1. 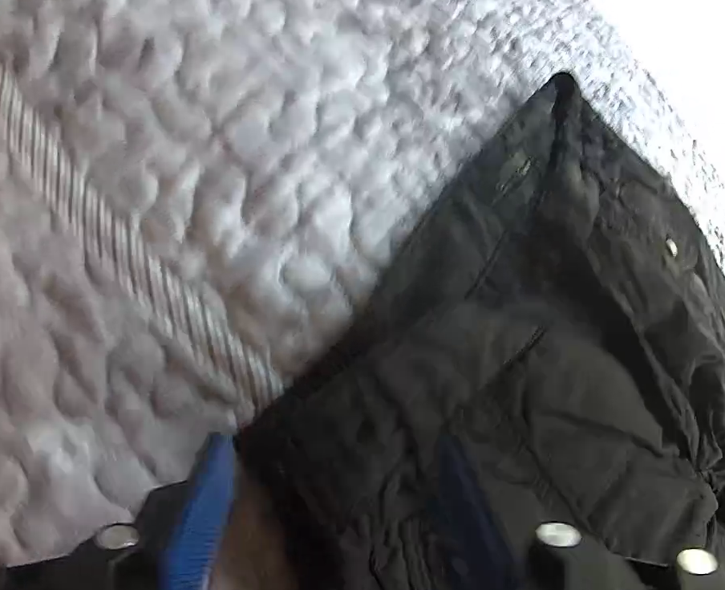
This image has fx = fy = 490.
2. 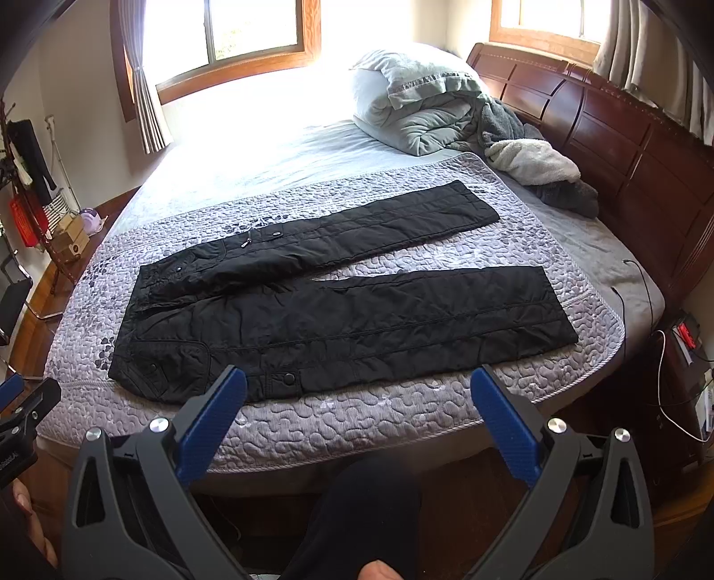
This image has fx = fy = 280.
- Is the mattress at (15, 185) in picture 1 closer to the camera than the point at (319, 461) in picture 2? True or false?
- true
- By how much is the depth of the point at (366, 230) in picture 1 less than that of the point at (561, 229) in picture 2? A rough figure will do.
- 47 centimeters
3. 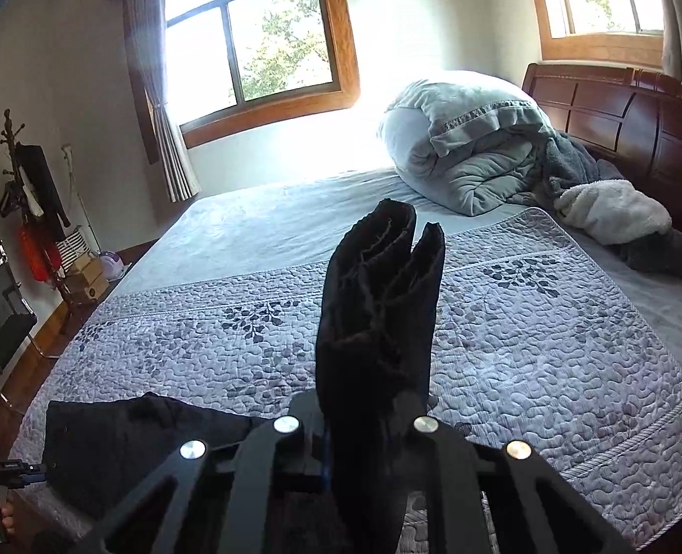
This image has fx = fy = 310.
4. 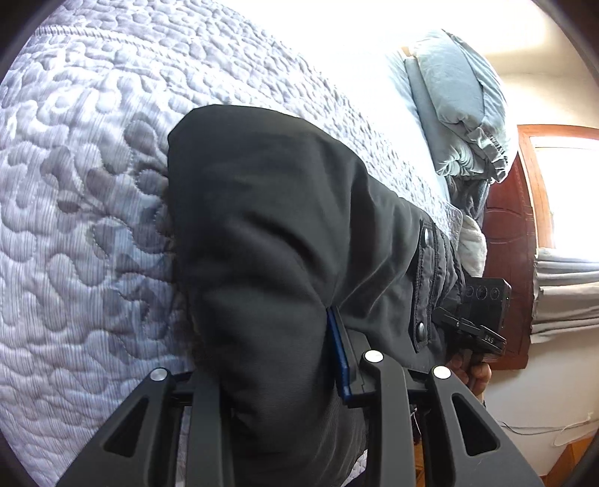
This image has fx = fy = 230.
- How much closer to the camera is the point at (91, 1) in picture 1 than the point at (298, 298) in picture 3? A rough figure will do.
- 51 centimeters
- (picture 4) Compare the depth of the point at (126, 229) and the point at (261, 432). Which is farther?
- the point at (126, 229)
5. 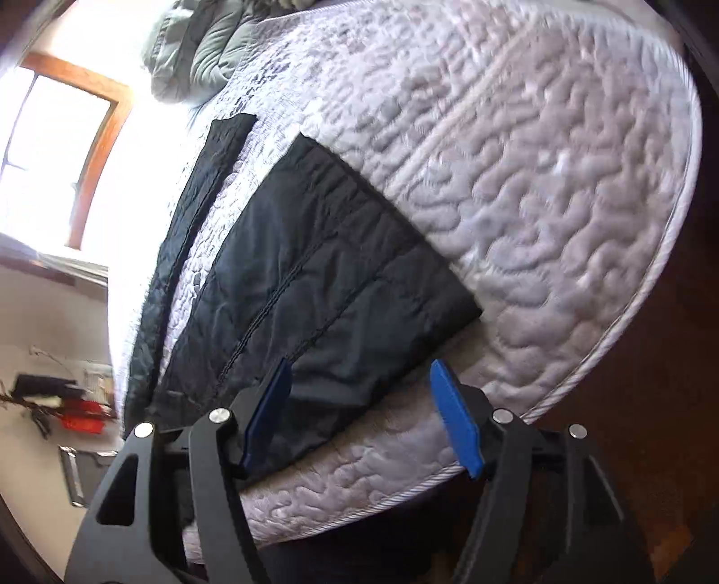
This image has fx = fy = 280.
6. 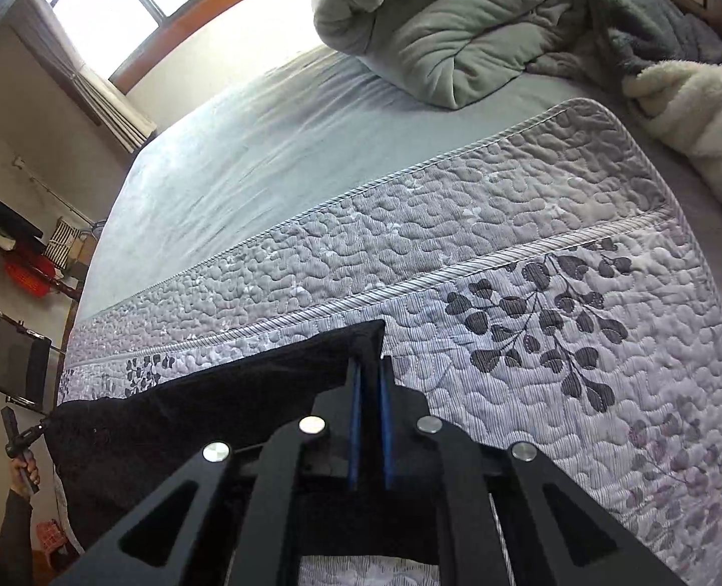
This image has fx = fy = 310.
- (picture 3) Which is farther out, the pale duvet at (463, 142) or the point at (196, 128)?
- the point at (196, 128)
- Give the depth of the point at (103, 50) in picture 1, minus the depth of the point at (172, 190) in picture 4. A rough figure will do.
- 8 centimeters
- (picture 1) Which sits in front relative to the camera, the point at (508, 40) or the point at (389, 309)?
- the point at (389, 309)
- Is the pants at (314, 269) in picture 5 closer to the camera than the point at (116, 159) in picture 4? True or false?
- false
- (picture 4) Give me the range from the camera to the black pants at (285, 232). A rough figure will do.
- 9 centimeters
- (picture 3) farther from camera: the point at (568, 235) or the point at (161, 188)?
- the point at (161, 188)
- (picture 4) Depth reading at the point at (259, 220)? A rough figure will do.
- 8 centimeters
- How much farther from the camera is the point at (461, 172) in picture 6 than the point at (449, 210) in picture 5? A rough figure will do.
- 19 centimeters
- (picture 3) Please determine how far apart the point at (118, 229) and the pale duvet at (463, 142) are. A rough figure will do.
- 280 centimeters
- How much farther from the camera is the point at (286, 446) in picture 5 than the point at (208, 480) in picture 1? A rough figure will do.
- 10 centimeters
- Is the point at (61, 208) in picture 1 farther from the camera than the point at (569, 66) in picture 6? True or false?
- false
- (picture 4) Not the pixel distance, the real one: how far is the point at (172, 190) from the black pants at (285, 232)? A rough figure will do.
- 6 centimeters
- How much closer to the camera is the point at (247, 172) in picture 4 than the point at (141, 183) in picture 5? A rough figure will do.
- 115 centimeters
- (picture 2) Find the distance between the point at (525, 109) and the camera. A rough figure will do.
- 99 centimeters
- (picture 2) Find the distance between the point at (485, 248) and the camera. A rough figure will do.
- 59 centimeters
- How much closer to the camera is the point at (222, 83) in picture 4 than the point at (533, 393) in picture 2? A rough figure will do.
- 23 centimeters
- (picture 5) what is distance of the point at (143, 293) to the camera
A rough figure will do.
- 64 centimeters
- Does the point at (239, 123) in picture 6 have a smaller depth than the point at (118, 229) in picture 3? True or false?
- true
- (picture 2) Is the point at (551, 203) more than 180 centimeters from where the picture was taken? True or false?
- false
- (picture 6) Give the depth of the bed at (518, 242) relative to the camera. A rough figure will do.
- 28 centimeters
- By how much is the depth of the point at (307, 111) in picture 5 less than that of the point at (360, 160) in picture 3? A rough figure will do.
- 180 centimeters
